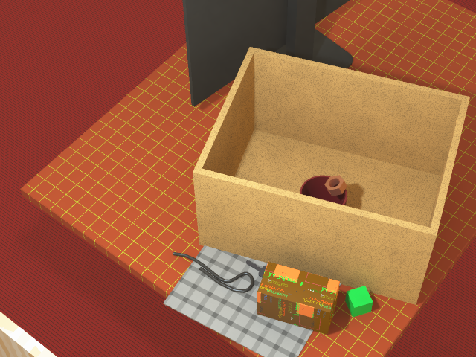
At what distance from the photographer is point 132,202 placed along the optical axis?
1.696m

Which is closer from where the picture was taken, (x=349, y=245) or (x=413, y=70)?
(x=349, y=245)

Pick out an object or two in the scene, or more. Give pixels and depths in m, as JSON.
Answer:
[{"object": "block", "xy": [358, 301], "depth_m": 1.524}]

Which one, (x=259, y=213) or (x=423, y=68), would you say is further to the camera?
(x=423, y=68)

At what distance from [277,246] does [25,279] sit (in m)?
1.349

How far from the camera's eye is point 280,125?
175.7 cm

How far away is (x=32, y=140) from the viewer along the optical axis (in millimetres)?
3012

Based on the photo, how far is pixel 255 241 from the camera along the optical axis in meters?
1.565

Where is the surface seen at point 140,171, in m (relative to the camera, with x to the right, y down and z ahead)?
(-0.190, -0.014, 1.740)

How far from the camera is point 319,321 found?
149.5 cm

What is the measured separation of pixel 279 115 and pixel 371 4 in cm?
44.4

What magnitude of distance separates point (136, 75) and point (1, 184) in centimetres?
62.4

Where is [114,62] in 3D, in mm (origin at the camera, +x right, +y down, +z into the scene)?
(-442, -415, 3221)

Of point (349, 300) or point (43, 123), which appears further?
point (43, 123)

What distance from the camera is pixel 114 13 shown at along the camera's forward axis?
337.6cm

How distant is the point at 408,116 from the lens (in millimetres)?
1620

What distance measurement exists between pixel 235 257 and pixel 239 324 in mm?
134

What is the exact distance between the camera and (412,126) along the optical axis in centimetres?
163.8
